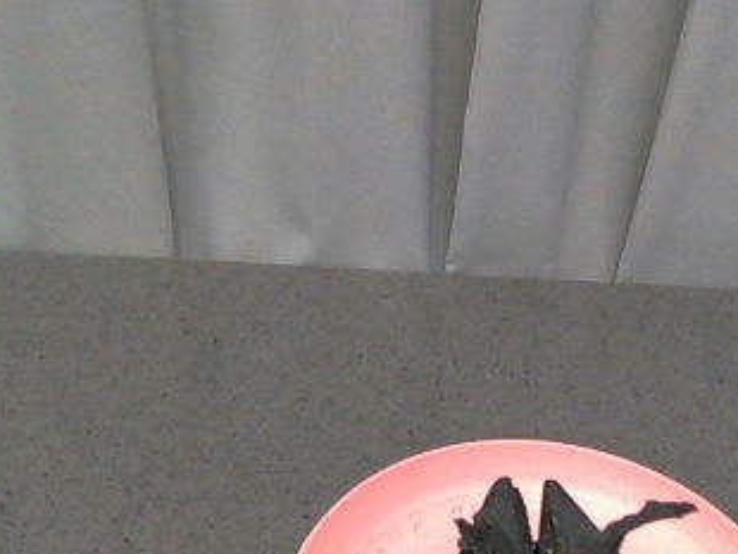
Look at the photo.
Of pixel (60, 74) and pixel (360, 457), the one nearer the lens is pixel (360, 457).
Comparing pixel (655, 315) and pixel (601, 433), the more distant object is pixel (655, 315).
When pixel (170, 310) and pixel (382, 433) are compared by camera distance, the farther is pixel (170, 310).
Pixel (51, 269) lies at roughly 69.7 centimetres from the camera.
In the real scene, pixel (360, 457) and pixel (51, 269) are separated by 30.0 centimetres, point to point.
A straight line from pixel (655, 315) to pixel (60, 74) would be 43.8 centimetres long.
